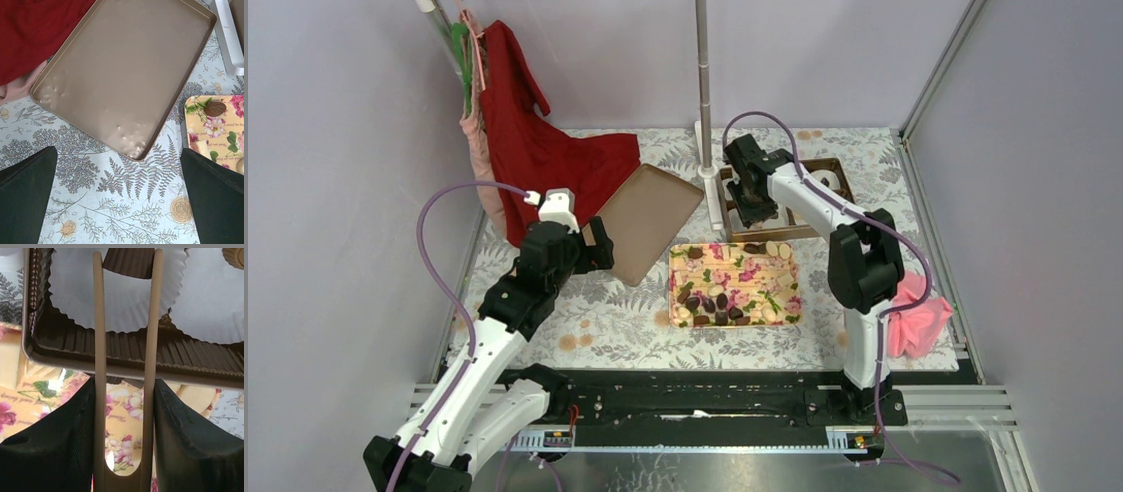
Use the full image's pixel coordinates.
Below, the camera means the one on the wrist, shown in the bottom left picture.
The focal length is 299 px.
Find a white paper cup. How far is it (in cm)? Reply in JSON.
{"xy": [74, 288], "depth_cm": 18.4}
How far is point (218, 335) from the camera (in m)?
0.21
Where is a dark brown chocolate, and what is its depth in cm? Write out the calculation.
Position in the image: (127, 253)
Edges: (107, 252), (153, 263)
Size in pixels = sqrt((153 - 107)^2 + (263 - 252)^2) = 47 px
Physical size: about 2.2 cm
Depth = focal length * physical size / size in pixels = 299 * 2.2 / 47 = 14.0 cm
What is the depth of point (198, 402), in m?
0.24
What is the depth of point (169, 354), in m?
0.19
